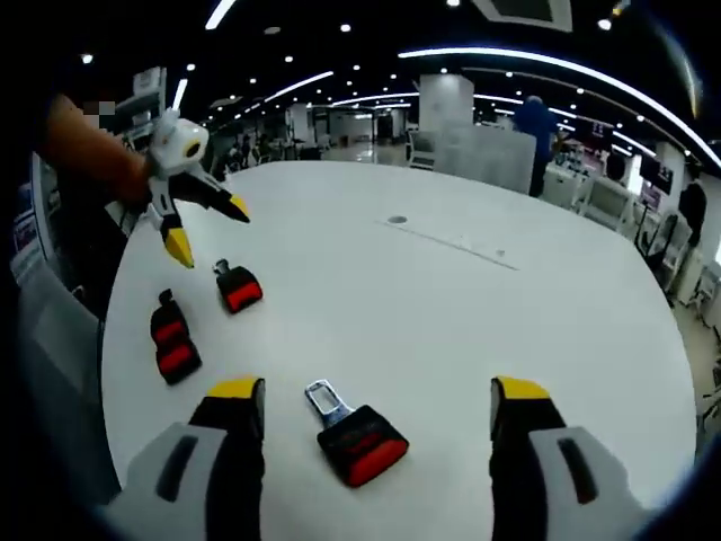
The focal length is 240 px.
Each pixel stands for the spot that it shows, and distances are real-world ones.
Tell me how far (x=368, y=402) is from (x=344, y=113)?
22.379 ft

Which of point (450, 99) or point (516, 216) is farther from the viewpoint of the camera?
point (450, 99)

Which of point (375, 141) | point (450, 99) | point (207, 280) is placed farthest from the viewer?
point (375, 141)

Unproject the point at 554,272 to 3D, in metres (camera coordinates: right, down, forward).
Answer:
(0.315, -0.007, 0.315)

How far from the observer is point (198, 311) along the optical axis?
260 mm

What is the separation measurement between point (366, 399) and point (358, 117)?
676.2cm

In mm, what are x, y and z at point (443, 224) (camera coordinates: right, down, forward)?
(150, -104, 458)

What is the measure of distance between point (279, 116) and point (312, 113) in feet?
2.995

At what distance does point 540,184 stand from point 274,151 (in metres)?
5.797

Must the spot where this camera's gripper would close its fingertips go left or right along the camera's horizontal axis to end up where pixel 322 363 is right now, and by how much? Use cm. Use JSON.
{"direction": "left", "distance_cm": 4.7}

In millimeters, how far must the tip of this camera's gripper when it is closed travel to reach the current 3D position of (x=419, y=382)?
79

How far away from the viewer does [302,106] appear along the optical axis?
5042 millimetres

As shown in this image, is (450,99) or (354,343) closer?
(354,343)

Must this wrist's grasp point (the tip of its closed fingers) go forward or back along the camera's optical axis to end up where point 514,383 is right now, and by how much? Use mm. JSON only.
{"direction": "back", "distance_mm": 37}

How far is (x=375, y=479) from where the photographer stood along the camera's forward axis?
0.391ft

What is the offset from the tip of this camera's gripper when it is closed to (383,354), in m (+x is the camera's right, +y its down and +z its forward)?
(0.009, 0.011, 0.088)

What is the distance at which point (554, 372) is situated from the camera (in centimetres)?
17.2

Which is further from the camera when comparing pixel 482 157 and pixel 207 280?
pixel 482 157

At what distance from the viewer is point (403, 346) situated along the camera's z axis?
0.220 m

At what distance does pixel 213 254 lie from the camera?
0.391 meters

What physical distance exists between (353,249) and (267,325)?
0.615ft

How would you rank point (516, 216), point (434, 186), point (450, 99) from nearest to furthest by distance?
point (516, 216)
point (434, 186)
point (450, 99)

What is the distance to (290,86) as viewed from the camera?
4.489 metres

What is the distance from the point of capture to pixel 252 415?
7.4 centimetres

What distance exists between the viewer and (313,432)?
0.151 metres

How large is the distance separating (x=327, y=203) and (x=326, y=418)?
21.01 inches

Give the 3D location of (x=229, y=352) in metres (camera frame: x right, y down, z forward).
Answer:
(-0.148, 0.080, 0.211)
